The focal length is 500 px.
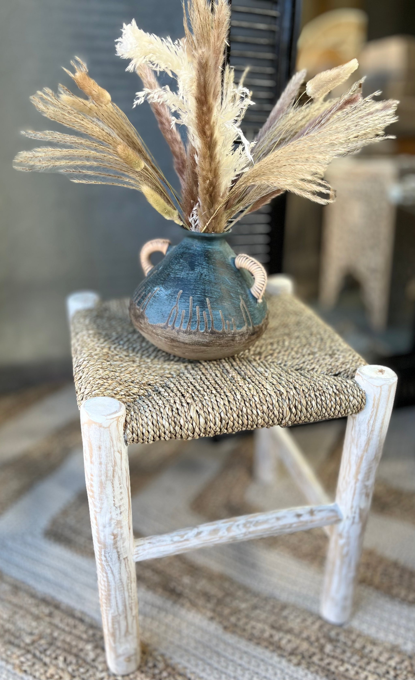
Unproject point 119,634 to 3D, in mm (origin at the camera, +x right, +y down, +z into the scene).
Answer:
(-116, 389, 662)

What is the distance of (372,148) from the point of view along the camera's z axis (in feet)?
6.43

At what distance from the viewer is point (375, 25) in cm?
235

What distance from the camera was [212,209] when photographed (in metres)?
0.60

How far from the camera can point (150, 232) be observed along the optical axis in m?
1.31

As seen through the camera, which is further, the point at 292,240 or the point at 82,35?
the point at 292,240

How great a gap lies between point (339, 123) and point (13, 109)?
2.93ft

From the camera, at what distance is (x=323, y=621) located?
776 millimetres

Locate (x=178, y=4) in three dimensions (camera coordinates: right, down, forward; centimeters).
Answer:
(-6, -67, 100)

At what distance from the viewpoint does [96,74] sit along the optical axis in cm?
113

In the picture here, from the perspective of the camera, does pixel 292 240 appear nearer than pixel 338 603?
No

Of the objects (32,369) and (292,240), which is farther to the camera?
(292,240)

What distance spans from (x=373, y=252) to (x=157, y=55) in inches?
51.9

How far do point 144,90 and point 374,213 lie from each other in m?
1.27

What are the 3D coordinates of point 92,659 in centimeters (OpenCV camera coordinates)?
(-16, 45, 71)

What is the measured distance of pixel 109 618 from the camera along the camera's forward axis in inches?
25.7

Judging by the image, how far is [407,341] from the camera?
1.67 m

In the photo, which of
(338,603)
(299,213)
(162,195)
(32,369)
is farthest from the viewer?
(299,213)

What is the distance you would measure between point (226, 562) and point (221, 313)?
19.6 inches

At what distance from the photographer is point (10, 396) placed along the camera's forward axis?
1360mm

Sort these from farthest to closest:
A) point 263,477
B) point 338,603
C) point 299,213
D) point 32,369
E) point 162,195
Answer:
point 299,213, point 32,369, point 263,477, point 338,603, point 162,195

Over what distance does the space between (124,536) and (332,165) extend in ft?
5.15

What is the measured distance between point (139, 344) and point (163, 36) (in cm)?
70
